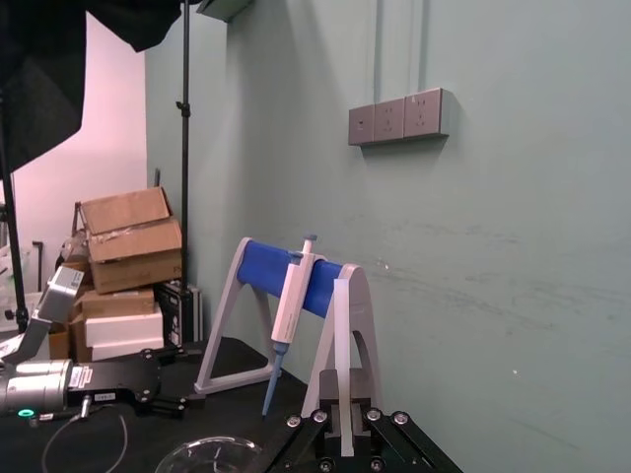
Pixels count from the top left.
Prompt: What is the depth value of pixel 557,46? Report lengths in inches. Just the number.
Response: 24.1

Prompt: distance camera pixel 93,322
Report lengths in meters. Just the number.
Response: 1.642

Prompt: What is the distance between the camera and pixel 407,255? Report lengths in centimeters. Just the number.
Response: 85.9

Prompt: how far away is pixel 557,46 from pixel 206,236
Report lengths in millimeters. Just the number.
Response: 1480

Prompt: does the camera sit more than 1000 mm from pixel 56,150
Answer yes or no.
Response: yes

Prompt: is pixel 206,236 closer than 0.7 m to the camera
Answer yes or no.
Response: no

